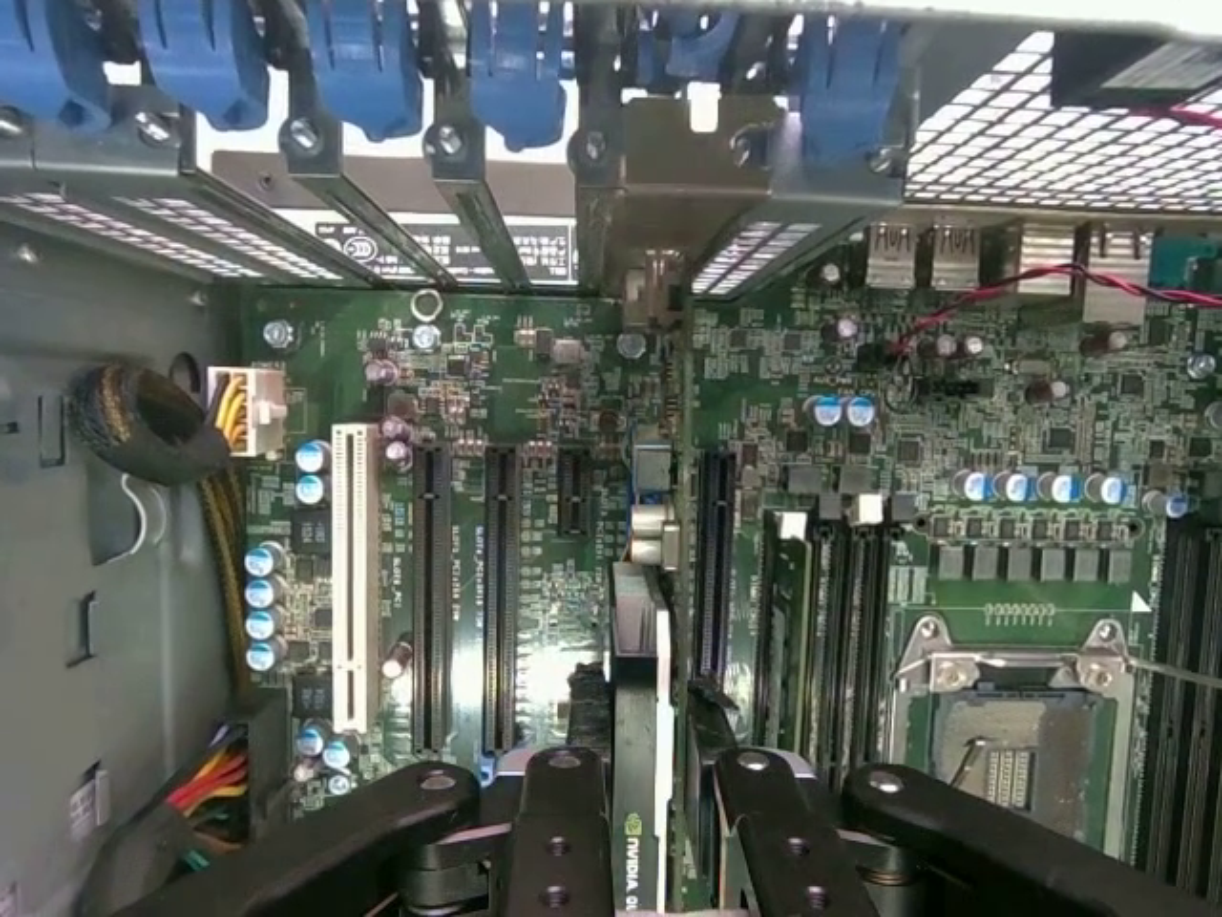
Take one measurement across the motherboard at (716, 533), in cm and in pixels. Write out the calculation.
Actual size: about 28.0 cm
Edge pixels: (249, 503), (1198, 565)
Size in pixels = sqrt((1198 - 249)^2 + (565 - 503)^2) = 951 px
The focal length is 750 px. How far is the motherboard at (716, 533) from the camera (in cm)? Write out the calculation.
Depth = focal length * actual size / size in pixels = 750 * 28.0 / 951 = 22.1 cm
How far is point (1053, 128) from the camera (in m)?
0.130
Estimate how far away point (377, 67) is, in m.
0.090
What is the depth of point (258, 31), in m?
0.095
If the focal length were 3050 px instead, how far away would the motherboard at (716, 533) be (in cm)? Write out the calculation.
Depth = focal length * actual size / size in pixels = 3050 * 28.0 / 951 = 89.8 cm
